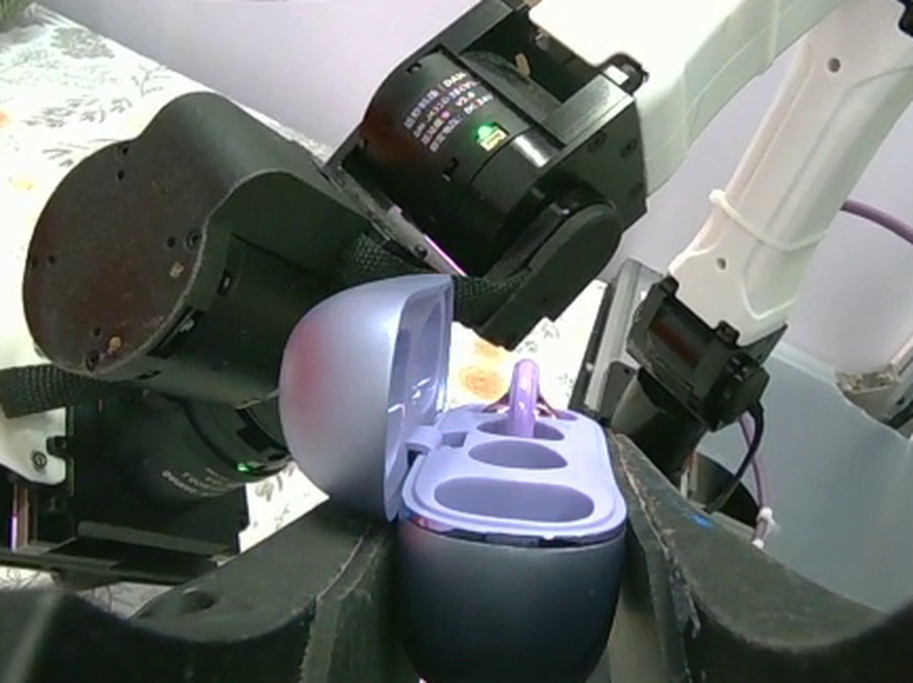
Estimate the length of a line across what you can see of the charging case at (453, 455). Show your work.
True span ≈ 5.3 cm
Edge pixels: (356, 287), (584, 679)
Apparent span = √((584 - 356)² + (679 - 287)²) = 453 px
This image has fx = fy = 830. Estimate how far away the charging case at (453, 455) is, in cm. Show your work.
Depth = focal length · true span / apparent span = 830 · 5.3 / 453 = 9.7 cm
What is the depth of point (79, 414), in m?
0.260
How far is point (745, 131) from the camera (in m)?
0.745
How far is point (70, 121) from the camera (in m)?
0.643
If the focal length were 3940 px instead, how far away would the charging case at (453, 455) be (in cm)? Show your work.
Depth = focal length · true span / apparent span = 3940 · 5.3 / 453 = 46.1 cm
